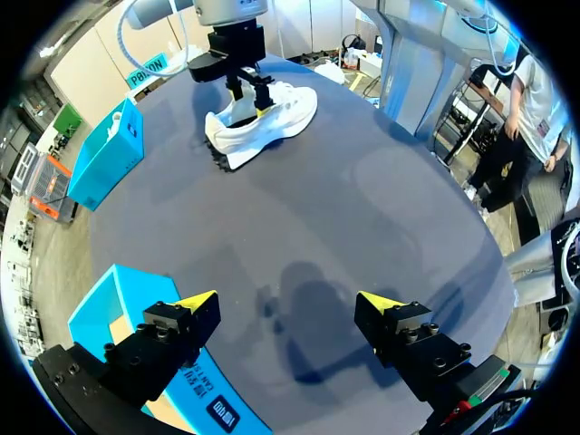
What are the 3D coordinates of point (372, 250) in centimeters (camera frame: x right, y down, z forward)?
(14.0, 4.8, 29.7)

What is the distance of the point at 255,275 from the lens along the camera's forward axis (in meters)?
0.302

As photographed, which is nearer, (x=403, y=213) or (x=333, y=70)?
(x=403, y=213)

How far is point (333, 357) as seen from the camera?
241 millimetres

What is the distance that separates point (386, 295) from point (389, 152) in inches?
11.72

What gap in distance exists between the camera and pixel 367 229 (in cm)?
31.0

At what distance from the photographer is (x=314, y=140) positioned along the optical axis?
1.283ft

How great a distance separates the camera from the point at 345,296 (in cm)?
27.6

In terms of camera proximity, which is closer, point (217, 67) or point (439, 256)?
point (217, 67)

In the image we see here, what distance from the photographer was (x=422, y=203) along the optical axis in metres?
0.315

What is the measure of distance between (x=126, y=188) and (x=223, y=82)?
0.505 metres

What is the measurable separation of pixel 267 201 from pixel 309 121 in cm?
21.8

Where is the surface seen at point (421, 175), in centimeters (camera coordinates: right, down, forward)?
(29.2, -10.2, 33.7)

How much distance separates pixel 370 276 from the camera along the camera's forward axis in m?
0.282

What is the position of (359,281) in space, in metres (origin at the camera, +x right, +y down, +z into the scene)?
(0.113, 0.095, 0.282)

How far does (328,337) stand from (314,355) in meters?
0.038

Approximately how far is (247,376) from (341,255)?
26.3 centimetres

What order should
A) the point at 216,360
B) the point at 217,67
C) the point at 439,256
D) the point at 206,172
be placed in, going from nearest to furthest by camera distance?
the point at 217,67 → the point at 216,360 → the point at 439,256 → the point at 206,172

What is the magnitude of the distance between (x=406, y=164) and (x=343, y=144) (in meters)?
0.150

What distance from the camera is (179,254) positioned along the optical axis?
32.7 centimetres

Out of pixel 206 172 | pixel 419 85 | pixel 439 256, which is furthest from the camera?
pixel 419 85

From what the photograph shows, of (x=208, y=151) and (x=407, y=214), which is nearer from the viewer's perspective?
(x=407, y=214)

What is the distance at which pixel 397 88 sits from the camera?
20.68 inches
